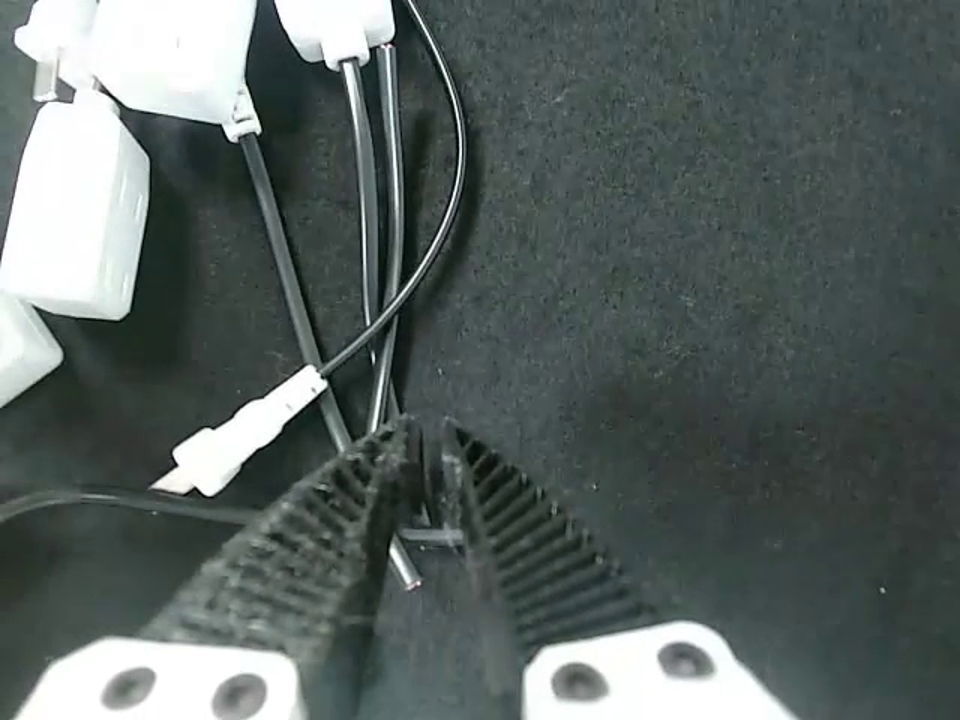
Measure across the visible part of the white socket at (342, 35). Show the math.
Actual span ≈ 2.6 cm
Endpoints: (288, 35), (393, 35)
Span in the image = 393 − 288 = 105 px
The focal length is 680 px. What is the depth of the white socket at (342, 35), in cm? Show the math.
Depth = focal length × actual span / span in the image = 680 × 2.6 / 105 = 16.8 cm
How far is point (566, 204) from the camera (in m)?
0.184
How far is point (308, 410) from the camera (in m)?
0.182
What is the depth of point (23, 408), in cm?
18.6
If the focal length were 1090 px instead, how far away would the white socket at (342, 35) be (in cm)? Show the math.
Depth = focal length × actual span / span in the image = 1090 × 2.6 / 105 = 27.0 cm
